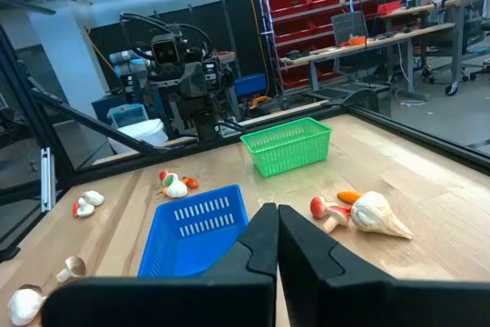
If you stood where the camera is, facing the same way, which way, right or left, would you turn your head to look straight at the mushroom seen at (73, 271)? Answer: left
Which way should the garlic bulb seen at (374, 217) slide to get closer to the centre of the photo, left or right? Answer: left
In standard pixel coordinates, does the mushroom have a smaller x-coordinate than the garlic bulb? Answer: yes
